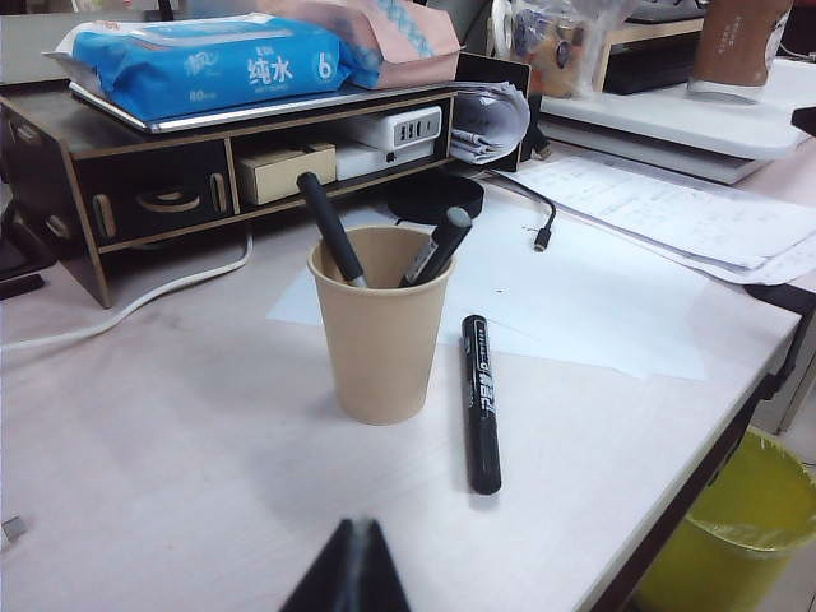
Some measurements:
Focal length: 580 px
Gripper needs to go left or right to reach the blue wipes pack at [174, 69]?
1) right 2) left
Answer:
2)
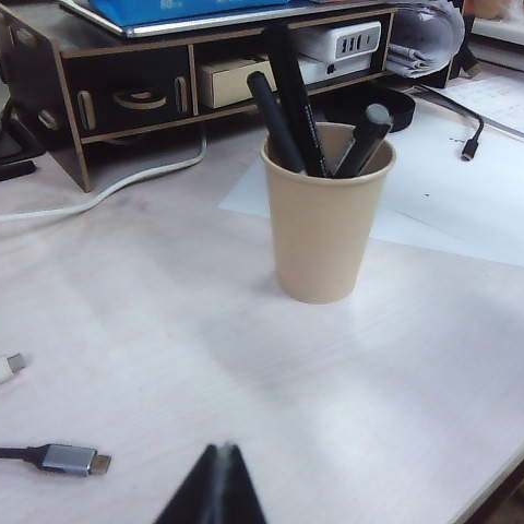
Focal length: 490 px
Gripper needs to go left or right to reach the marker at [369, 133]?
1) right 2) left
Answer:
1)
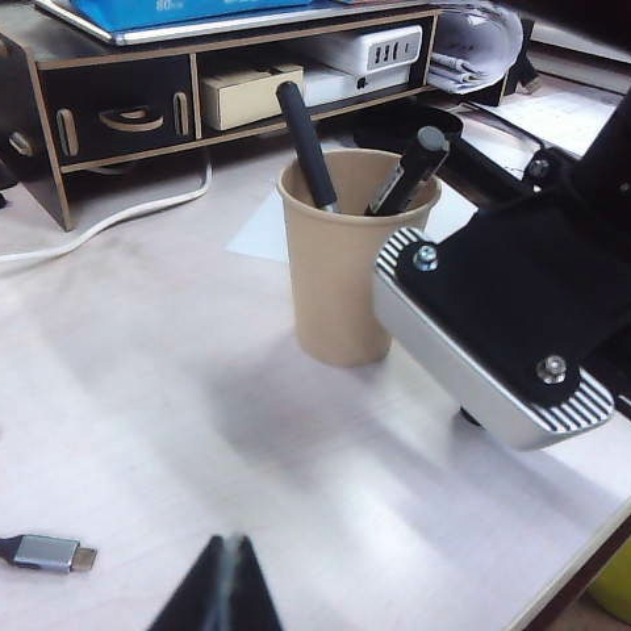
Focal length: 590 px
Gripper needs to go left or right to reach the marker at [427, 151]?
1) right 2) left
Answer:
1)
